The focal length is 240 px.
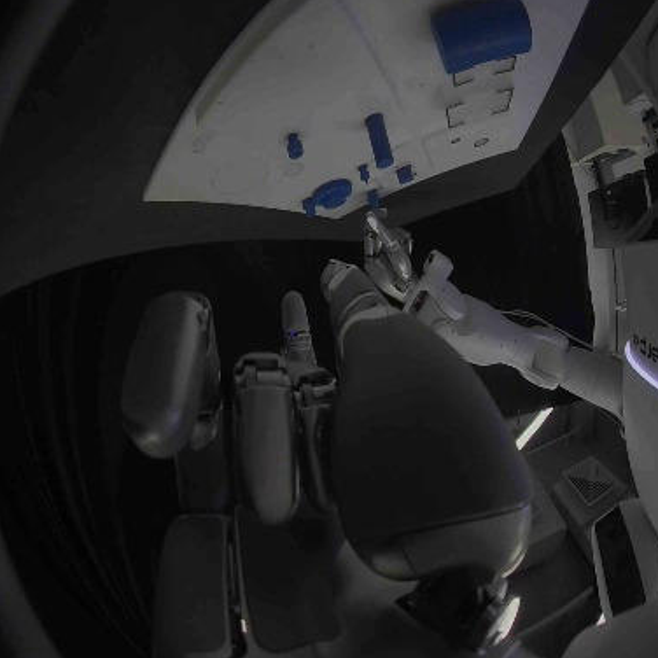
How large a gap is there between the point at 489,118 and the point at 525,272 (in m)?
1.235

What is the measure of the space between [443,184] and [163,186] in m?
0.507

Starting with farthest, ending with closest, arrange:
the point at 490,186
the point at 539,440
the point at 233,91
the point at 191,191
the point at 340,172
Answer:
the point at 539,440 → the point at 490,186 → the point at 340,172 → the point at 191,191 → the point at 233,91

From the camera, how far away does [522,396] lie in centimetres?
110.4

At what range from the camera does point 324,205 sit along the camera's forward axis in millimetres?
350

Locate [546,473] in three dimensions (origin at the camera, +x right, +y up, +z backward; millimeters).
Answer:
(2217, -1200, -1560)

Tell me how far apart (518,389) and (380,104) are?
5.002 feet

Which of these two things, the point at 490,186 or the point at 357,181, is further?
the point at 490,186

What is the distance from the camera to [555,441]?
1.752 metres

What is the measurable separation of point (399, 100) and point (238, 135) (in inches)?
5.51

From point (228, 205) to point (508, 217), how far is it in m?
1.392

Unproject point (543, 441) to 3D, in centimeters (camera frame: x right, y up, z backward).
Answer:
(238.2, -101.7, -180.3)

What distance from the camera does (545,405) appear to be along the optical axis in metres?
1.054

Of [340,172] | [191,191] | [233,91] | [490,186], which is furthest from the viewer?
[490,186]

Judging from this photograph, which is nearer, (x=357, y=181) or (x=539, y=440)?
(x=357, y=181)

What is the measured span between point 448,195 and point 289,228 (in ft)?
1.345

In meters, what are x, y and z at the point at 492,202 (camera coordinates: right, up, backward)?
(0.882, 0.574, -1.018)

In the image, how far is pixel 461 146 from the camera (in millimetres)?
258

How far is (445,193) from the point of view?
1.663ft

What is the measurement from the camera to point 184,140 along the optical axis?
0.145 m

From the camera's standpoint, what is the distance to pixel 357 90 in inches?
5.49

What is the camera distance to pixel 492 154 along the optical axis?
29.8cm

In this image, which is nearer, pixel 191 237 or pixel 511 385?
pixel 191 237
